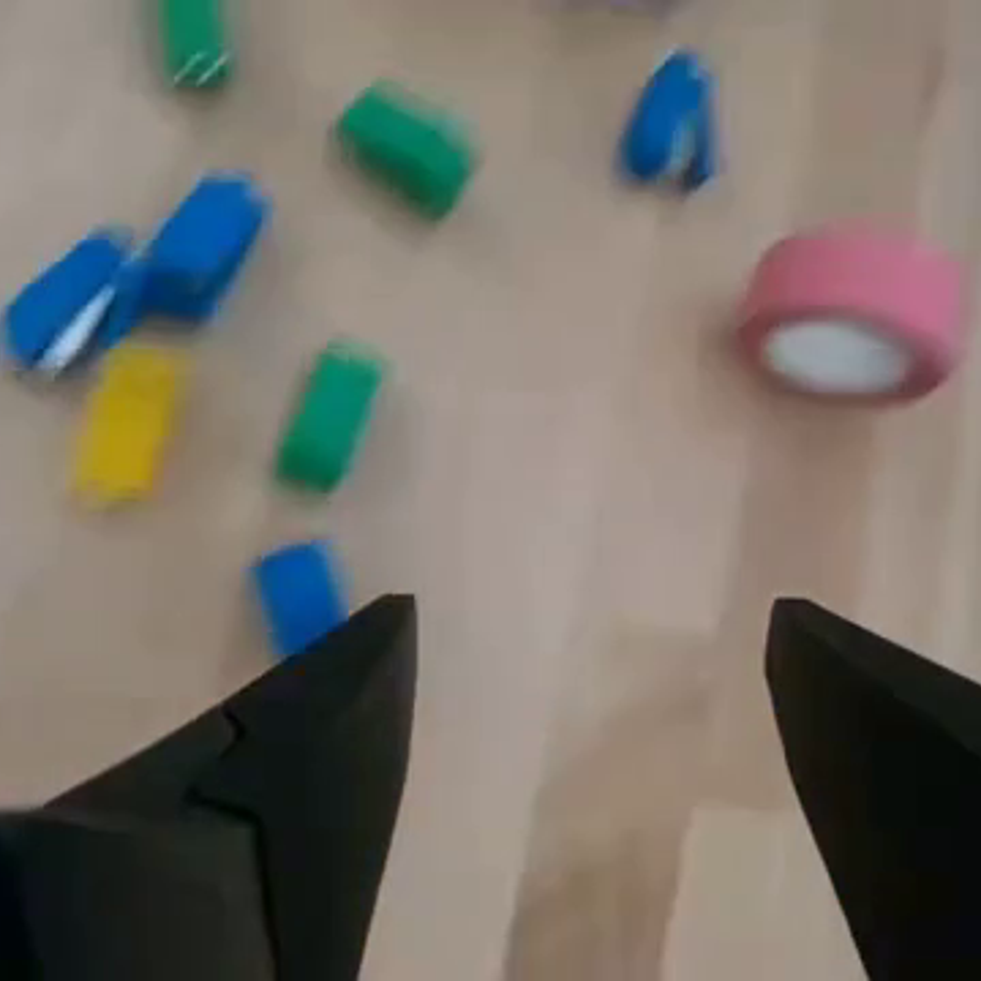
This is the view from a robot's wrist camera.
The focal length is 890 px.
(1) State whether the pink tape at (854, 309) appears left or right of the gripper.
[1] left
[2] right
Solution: 2
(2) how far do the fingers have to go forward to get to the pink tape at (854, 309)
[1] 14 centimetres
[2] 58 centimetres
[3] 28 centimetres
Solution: 1
